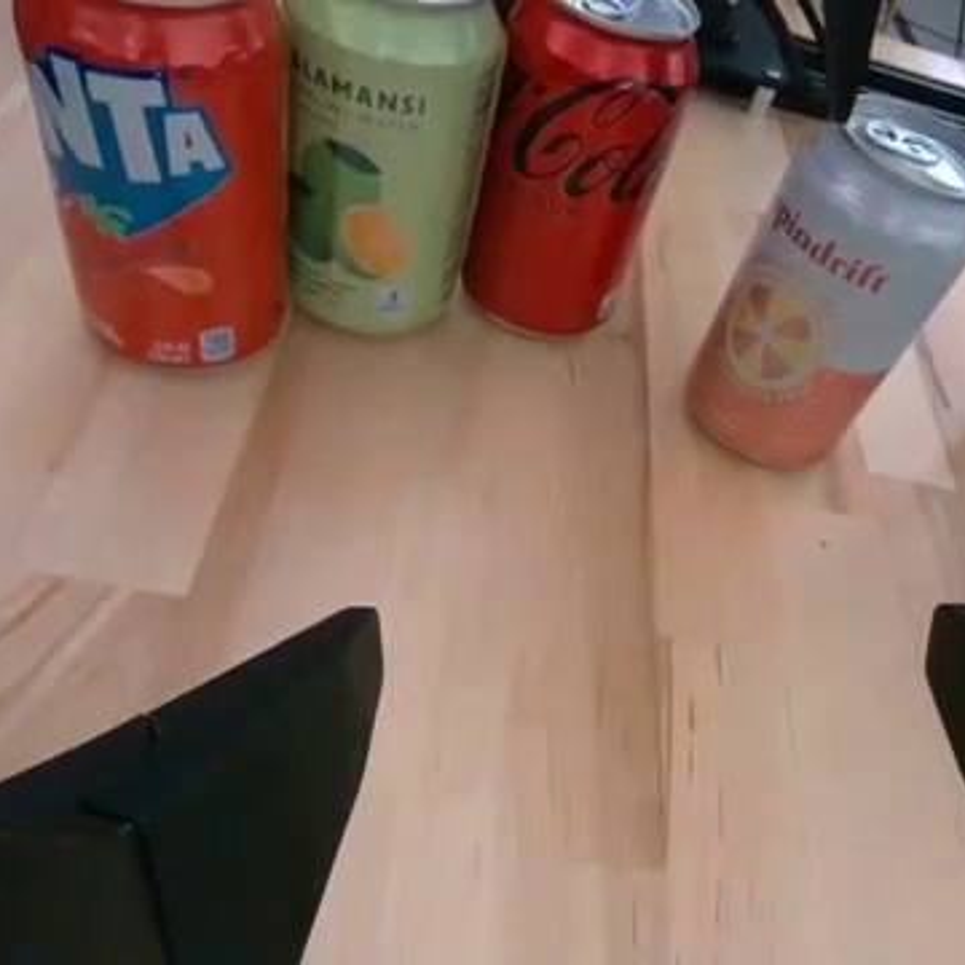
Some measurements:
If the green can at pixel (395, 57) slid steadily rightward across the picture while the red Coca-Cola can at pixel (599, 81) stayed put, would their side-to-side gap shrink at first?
yes

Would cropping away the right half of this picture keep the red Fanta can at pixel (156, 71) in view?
yes

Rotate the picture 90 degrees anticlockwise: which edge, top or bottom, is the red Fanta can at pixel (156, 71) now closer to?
bottom

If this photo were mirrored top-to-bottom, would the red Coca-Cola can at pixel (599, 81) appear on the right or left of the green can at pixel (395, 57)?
right

